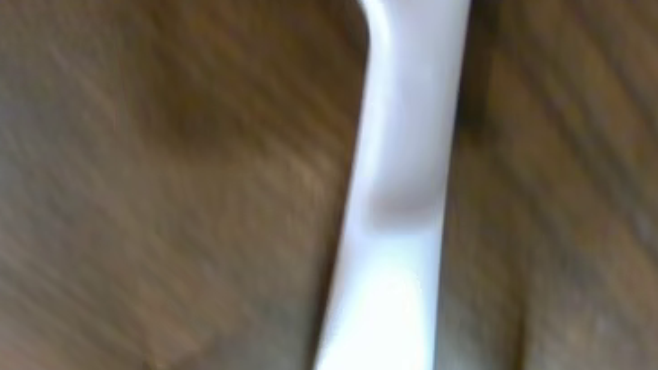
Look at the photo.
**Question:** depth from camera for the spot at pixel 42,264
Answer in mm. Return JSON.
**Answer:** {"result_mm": 89}

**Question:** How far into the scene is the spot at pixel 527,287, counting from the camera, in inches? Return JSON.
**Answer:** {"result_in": 3.7}

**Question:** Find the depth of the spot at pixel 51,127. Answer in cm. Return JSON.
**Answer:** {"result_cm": 8.4}

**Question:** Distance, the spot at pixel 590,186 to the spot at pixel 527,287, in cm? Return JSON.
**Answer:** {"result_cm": 1.9}

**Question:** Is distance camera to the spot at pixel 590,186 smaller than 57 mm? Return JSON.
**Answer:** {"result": false}

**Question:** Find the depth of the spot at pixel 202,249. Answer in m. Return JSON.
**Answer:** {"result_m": 0.090}

